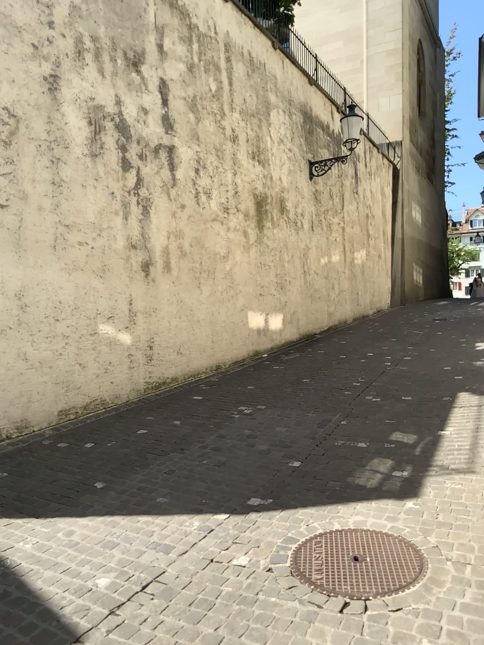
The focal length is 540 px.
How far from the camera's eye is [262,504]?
3.77 metres

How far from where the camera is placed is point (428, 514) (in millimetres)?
3473

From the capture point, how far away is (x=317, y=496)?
151 inches

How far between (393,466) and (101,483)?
227cm

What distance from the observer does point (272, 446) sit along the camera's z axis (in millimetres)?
4828

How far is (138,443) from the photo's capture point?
4.91m

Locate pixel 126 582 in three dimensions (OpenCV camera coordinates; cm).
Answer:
(-61, 137, 281)

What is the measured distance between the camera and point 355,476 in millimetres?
4105

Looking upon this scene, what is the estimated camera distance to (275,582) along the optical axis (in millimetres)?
2764

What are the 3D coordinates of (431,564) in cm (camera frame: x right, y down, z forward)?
(100, 130, 285)

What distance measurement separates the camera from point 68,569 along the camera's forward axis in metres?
2.91

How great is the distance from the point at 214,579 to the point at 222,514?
84 centimetres

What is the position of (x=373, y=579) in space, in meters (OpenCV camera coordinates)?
(0.66, 1.32, 2.74)

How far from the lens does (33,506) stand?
3.67 metres
